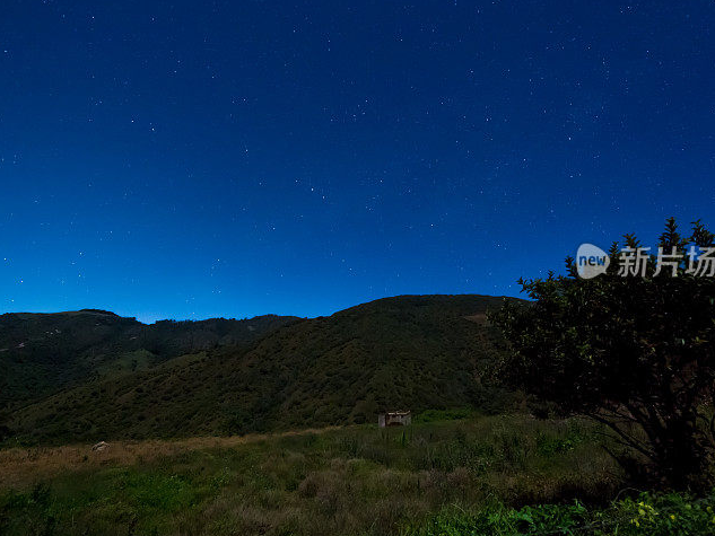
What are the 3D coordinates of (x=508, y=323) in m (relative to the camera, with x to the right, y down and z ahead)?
(3.30, 1.25, 7.45)

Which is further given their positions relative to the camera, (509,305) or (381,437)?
(381,437)

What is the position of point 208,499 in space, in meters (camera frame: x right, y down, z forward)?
(-4.01, 6.36, 9.86)

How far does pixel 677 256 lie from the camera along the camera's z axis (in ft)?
18.0

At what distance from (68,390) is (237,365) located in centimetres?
4362

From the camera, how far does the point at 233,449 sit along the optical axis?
17.2 metres

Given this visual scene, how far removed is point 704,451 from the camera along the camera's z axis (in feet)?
19.0

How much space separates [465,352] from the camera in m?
57.1

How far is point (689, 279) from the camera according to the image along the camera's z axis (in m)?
5.31

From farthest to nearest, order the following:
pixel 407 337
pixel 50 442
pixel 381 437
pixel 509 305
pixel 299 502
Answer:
pixel 407 337
pixel 50 442
pixel 381 437
pixel 299 502
pixel 509 305

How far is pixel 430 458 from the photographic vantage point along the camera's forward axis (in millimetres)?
12575

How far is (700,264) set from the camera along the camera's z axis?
552 cm

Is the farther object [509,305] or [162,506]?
[162,506]

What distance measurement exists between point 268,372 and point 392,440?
159 feet

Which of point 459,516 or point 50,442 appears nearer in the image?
point 459,516

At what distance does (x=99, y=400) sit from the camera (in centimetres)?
6684

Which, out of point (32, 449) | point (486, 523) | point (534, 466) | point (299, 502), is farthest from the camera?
point (32, 449)

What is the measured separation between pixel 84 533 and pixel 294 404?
4242cm

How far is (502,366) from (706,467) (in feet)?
12.1

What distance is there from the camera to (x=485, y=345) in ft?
188

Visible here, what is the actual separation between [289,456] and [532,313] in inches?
482

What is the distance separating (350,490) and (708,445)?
798cm

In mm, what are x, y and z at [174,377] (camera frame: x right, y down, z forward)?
(-35234, 21786, 70583)
